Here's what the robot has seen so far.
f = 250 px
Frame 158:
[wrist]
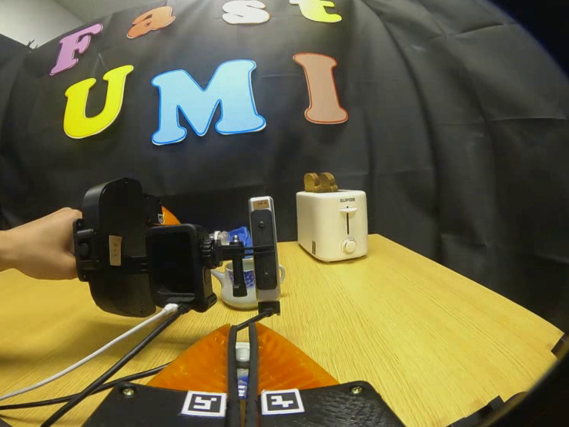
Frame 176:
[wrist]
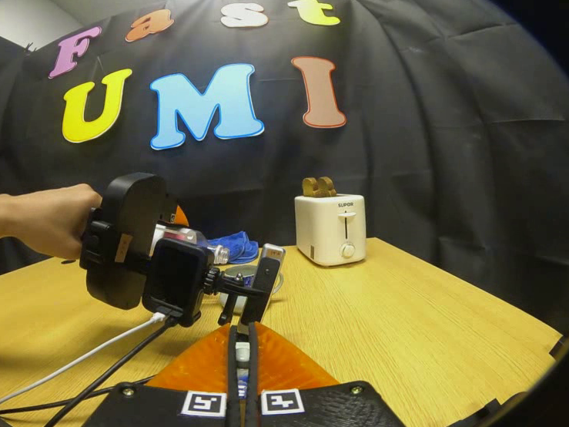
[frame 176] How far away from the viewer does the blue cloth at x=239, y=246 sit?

596 mm

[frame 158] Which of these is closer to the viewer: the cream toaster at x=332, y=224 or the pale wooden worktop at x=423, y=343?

The pale wooden worktop

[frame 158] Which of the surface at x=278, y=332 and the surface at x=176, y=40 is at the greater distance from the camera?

The surface at x=176, y=40

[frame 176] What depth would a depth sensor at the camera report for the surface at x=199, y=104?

632 mm

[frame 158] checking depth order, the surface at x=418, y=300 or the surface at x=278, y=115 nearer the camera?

The surface at x=418, y=300

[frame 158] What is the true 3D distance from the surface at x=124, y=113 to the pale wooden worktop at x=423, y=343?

920 mm

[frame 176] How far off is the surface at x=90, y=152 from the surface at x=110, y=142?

82 mm

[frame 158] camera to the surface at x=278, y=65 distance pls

652 mm

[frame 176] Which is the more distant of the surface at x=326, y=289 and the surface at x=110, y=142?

The surface at x=110, y=142

